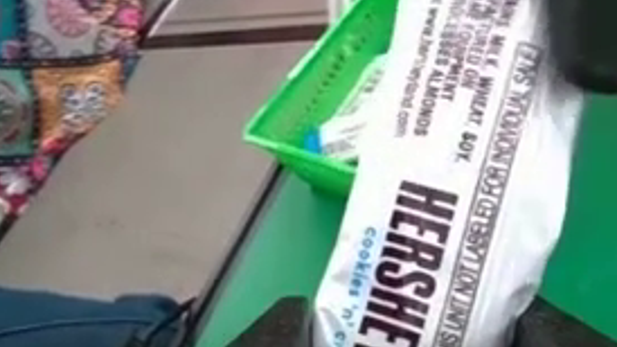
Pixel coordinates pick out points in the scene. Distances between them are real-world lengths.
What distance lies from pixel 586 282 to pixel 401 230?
27.8 centimetres

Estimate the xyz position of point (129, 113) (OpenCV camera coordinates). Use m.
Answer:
(-0.565, -0.187, 2.342)

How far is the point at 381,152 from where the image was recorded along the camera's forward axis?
0.330 ft

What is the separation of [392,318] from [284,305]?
0.049 ft

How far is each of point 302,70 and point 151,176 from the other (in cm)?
164.5

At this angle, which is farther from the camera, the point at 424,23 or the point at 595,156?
the point at 595,156

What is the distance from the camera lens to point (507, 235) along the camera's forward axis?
0.096 m

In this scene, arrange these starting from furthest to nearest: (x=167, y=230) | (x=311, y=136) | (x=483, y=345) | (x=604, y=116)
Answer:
(x=167, y=230) → (x=311, y=136) → (x=604, y=116) → (x=483, y=345)

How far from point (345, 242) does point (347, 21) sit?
15.82 inches

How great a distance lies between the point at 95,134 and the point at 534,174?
92.57 inches

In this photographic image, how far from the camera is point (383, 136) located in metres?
0.101

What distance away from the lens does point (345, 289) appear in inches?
3.93

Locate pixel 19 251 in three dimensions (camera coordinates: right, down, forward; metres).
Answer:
(-0.831, 0.225, 2.110)

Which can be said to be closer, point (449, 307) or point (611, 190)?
point (449, 307)

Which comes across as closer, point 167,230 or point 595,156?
point 595,156

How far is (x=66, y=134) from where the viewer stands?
2.412 metres

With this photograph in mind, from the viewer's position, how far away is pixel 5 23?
90.56 inches

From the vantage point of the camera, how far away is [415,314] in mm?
98

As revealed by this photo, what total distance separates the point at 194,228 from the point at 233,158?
0.224 metres

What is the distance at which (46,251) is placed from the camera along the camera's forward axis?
204.8 cm

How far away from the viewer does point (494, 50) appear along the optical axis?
0.099 m

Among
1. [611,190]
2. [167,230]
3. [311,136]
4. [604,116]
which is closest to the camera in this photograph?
[611,190]

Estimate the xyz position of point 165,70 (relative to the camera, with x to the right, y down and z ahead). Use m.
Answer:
(-0.463, -0.331, 2.411)
